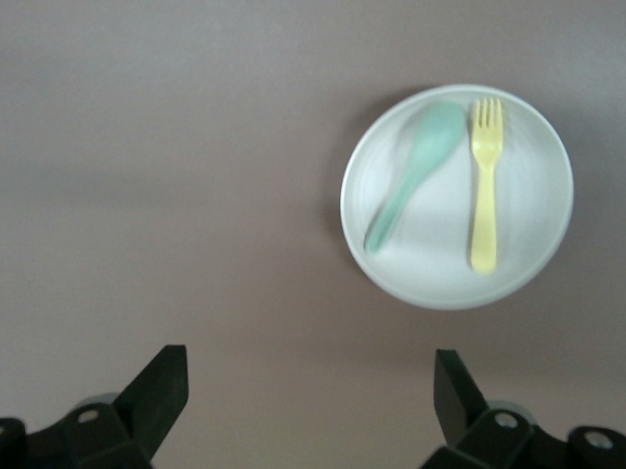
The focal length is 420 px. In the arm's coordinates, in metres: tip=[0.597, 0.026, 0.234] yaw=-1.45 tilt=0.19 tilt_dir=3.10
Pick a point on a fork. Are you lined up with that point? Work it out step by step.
Fork: pixel (487, 121)
Where the gripper would land: (334, 212)
Error right in the image: about 0.135 m
Error up in the image: about 0.081 m
Image right, in the arm's axes = (cos(yaw), sin(yaw)) = (cos(-1.45), sin(-1.45)) = (0.121, -0.993)
Image up, in the arm's axes = (-sin(yaw), cos(yaw)) = (0.993, 0.121)
Move = error right * image right + error up * image up = 0.135 * (0.121, -0.993) + 0.081 * (0.993, 0.121) = (0.097, -0.124) m
New position = tip + move = (0.597, 0.026) + (0.097, -0.124) = (0.694, -0.098) m
Distance to move = sqrt(0.097^2 + (-0.124)^2) = 0.157 m
Lined up (within 0.02 m)? 0.157 >= 0.02, so no
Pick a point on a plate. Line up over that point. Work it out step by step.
Plate: pixel (422, 268)
Where the gripper would land: (334, 212)
Error right in the image: about 0.085 m
Error up in the image: about -0.057 m
Image right, in the arm's axes = (cos(yaw), sin(yaw)) = (cos(-1.45), sin(-1.45)) = (0.121, -0.993)
Image up, in the arm's axes = (-sin(yaw), cos(yaw)) = (0.993, 0.121)
Move = error right * image right + error up * image up = 0.085 * (0.121, -0.993) + (-0.057) * (0.993, 0.121) = (-0.046, -0.091) m
New position = tip + move = (0.597, 0.026) + (-0.046, -0.091) = (0.551, -0.065) m
Distance to move = sqrt((-0.046)^2 + (-0.091)^2) = 0.102 m
Lined up already (within 0.02 m)? 0.102 >= 0.02, so no
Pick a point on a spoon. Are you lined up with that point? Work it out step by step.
Spoon: pixel (441, 128)
Where the gripper would land: (334, 212)
Error right in the image: about 0.093 m
Error up in the image: about 0.076 m
Image right, in the arm's axes = (cos(yaw), sin(yaw)) = (cos(-1.45), sin(-1.45)) = (0.121, -0.993)
Image up, in the arm's axes = (-sin(yaw), cos(yaw)) = (0.993, 0.121)
Move = error right * image right + error up * image up = 0.093 * (0.121, -0.993) + 0.076 * (0.993, 0.121) = (0.087, -0.083) m
New position = tip + move = (0.597, 0.026) + (0.087, -0.083) = (0.684, -0.057) m
Distance to move = sqrt(0.087^2 + (-0.083)^2) = 0.120 m
Lined up (within 0.02 m)? 0.120 >= 0.02, so no
